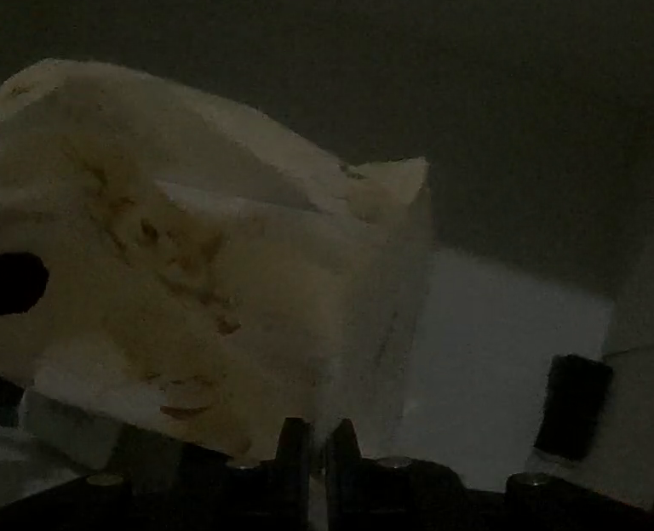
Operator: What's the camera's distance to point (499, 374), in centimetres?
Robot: Approx. 24.7 centimetres.
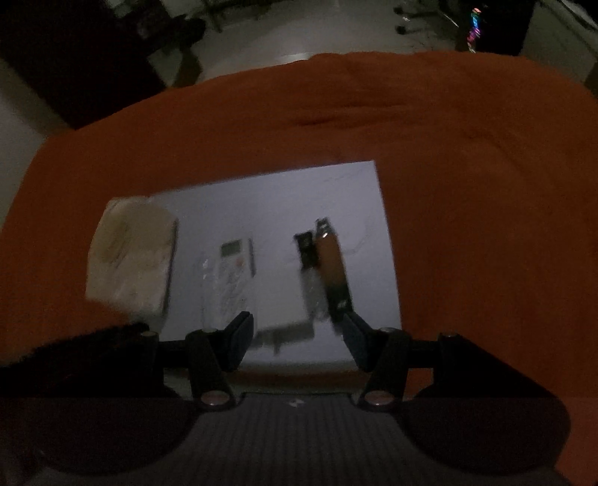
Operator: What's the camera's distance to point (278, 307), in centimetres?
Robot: Approx. 28.9 centimetres.
